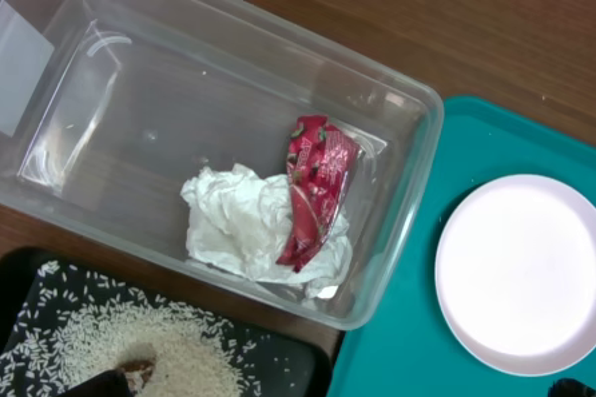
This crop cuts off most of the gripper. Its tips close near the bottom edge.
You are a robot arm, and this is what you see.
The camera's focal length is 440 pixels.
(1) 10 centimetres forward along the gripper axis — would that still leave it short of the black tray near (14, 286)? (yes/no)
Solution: Yes
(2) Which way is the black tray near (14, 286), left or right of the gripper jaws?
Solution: left
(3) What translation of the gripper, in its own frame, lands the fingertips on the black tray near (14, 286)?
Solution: Left 26.8 centimetres, down 11.6 centimetres, forward 22.9 centimetres
